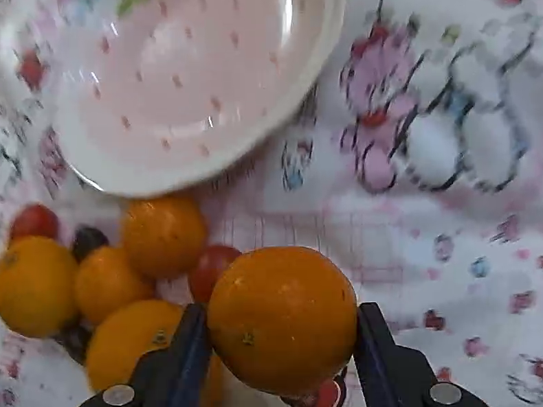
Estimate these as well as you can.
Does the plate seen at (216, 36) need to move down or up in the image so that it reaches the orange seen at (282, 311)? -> down
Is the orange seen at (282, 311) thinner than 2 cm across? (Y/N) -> N
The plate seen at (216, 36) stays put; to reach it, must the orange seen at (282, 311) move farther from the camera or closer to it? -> farther
